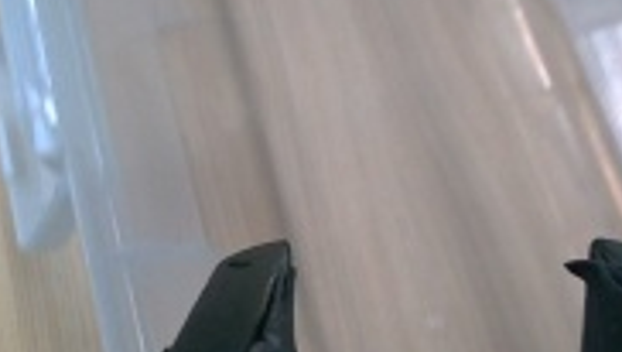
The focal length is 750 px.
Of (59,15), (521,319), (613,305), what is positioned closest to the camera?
(613,305)

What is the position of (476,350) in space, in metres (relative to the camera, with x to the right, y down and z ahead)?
(0.055, 0.058, 0.239)

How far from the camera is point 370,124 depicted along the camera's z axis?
27.3cm

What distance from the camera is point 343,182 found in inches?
10.49

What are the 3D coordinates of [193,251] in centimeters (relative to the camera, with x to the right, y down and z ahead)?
(-4.1, 2.7, 26.4)

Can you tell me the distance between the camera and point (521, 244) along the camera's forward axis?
0.250 metres

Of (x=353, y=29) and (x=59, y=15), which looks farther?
(x=353, y=29)

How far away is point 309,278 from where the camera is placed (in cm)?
25.5

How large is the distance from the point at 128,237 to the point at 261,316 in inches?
7.62

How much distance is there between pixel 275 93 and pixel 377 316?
9.2cm

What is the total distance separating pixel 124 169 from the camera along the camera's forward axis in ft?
0.912

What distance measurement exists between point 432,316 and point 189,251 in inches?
3.44

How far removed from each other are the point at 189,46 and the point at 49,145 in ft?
0.417

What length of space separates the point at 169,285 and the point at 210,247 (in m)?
0.019

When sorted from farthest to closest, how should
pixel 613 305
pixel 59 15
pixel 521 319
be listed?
pixel 521 319
pixel 59 15
pixel 613 305

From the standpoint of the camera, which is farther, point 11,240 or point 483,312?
point 11,240

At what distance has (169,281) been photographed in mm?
261

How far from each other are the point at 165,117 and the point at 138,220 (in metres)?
0.040

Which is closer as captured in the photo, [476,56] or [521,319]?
[521,319]

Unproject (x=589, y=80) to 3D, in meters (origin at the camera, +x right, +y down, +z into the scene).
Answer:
(0.102, -0.035, 0.269)

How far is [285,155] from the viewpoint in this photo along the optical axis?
273 mm

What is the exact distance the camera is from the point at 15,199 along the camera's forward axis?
0.217 m

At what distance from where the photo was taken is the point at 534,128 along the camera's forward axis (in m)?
0.265
